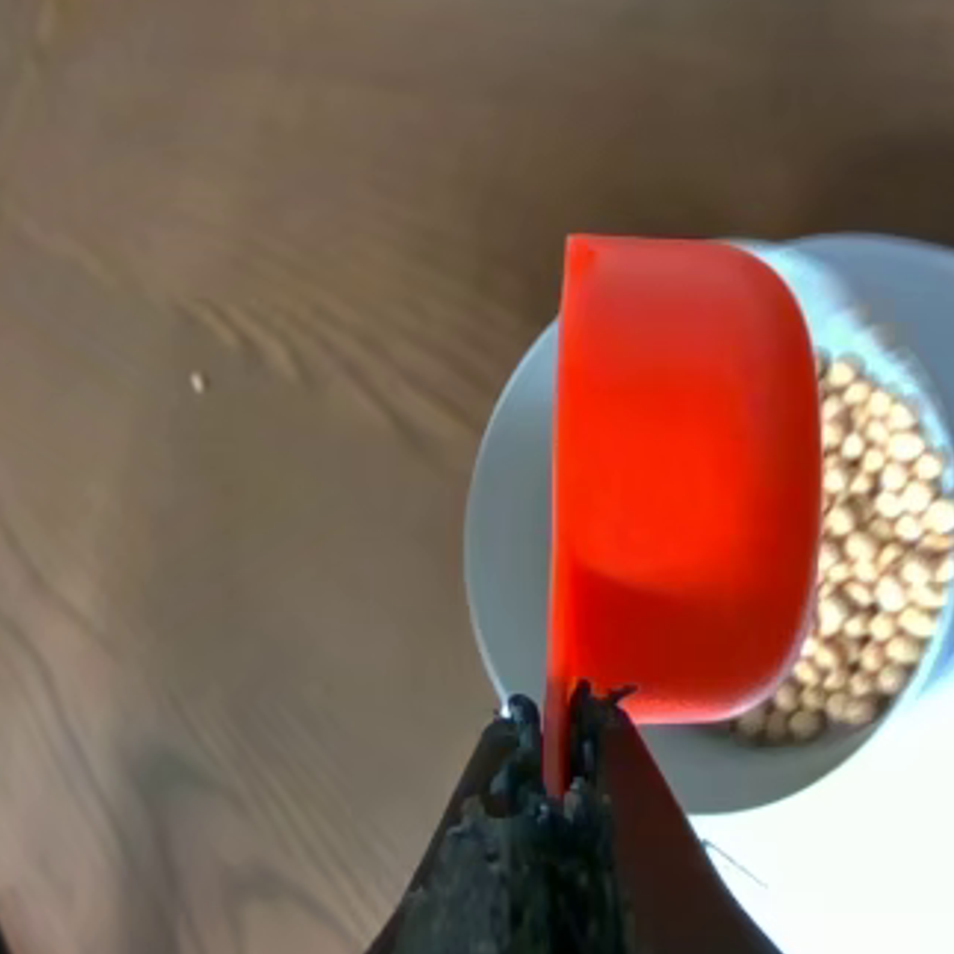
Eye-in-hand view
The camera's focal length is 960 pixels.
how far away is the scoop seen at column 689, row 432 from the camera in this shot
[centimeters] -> 11.0cm.
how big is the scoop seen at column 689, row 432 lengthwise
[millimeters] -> My estimate is 60mm.
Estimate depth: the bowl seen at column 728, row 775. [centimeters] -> 20.6cm.
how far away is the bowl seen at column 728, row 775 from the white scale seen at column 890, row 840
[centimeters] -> Approximately 4.6cm.
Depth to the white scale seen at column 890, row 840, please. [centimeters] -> The depth is 21.9cm.
